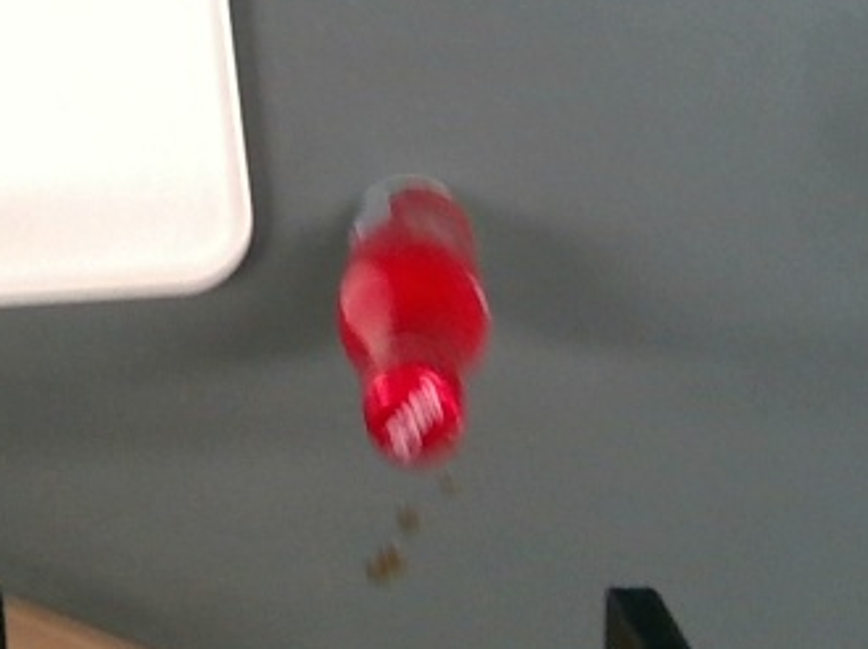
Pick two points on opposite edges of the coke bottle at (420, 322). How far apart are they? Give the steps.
True size ~ 5.0 cm
Edge pixels: (340, 339), (487, 308)
Size in the image = sqrt((487 - 340)**2 + (339 - 308)**2) = 150 px
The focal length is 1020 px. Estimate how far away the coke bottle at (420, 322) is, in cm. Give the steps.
Distance = focal length * true size / size in the image = 1020 * 5.0 / 150 = 34.0 cm
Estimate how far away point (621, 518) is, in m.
0.486
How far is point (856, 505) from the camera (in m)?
0.481
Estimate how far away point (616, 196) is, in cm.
44.0
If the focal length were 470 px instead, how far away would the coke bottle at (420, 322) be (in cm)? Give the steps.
Distance = focal length * true size / size in the image = 470 * 5.0 / 150 = 15.7 cm
